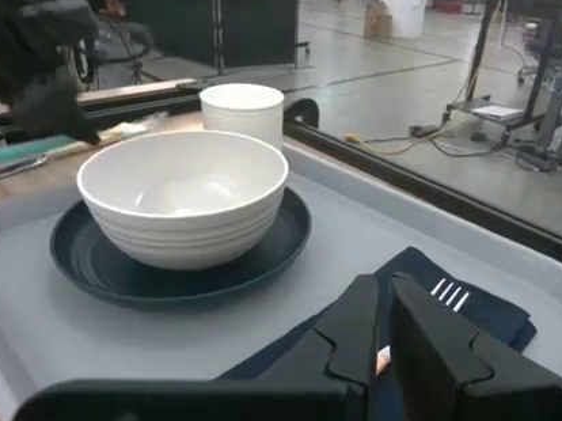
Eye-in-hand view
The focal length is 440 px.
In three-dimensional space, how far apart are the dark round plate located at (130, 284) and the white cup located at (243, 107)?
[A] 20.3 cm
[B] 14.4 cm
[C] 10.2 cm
A
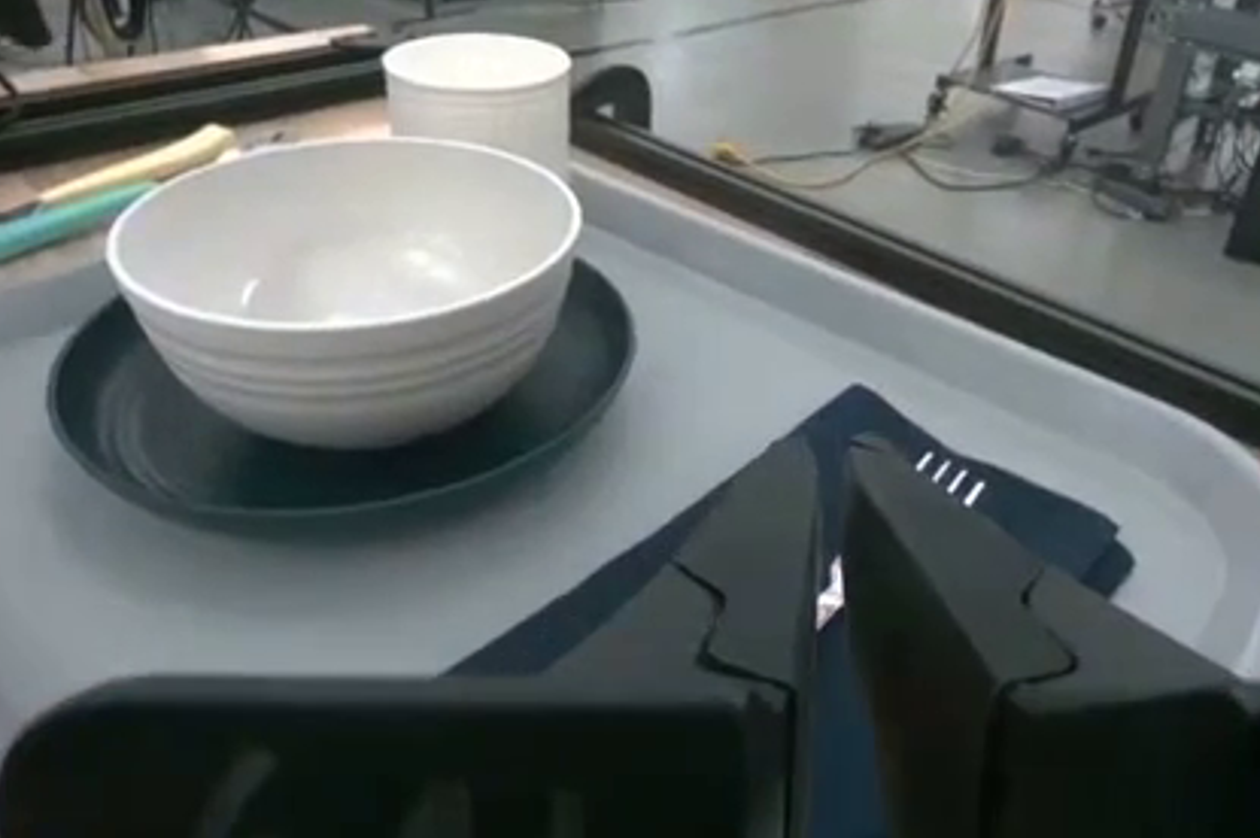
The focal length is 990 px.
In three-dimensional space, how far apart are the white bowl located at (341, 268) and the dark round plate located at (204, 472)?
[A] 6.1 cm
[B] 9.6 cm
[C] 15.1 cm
B
